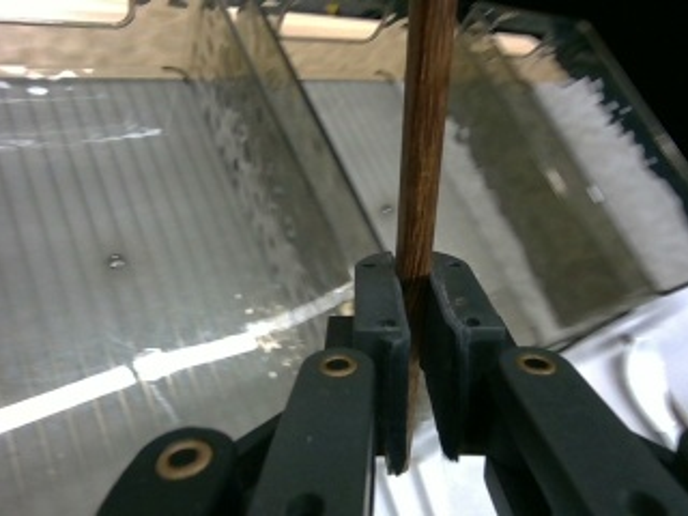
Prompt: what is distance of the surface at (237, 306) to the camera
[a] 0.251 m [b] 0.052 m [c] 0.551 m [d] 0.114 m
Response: [a]

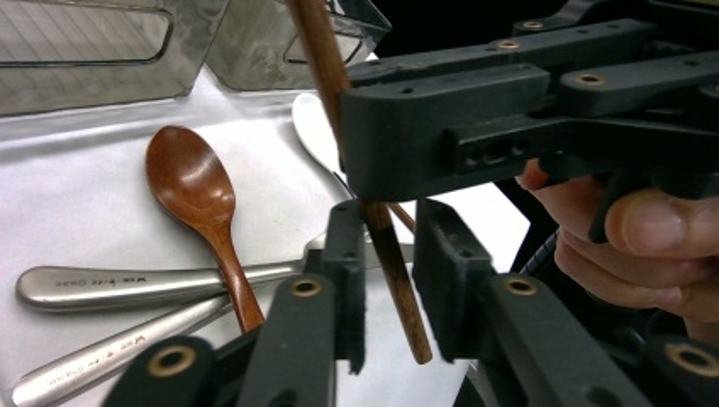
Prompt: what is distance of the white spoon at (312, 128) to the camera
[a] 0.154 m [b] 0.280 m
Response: [b]

